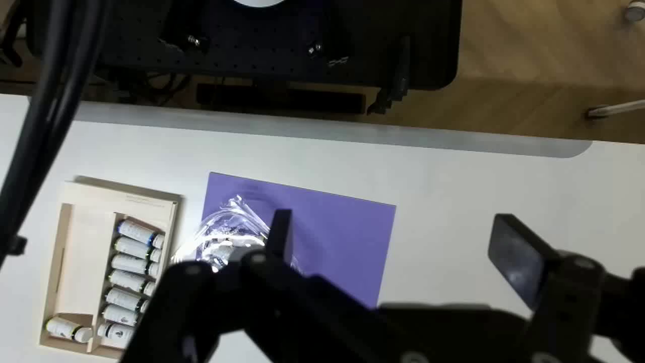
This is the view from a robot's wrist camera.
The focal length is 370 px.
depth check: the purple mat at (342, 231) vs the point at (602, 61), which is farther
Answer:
point at (602, 61)
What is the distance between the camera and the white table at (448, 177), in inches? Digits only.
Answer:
25.7
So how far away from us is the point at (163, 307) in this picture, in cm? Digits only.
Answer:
9.2
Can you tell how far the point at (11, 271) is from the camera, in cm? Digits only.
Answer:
63.1
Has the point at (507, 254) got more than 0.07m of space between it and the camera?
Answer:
Yes.
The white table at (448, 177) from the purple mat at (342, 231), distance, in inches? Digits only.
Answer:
8.3
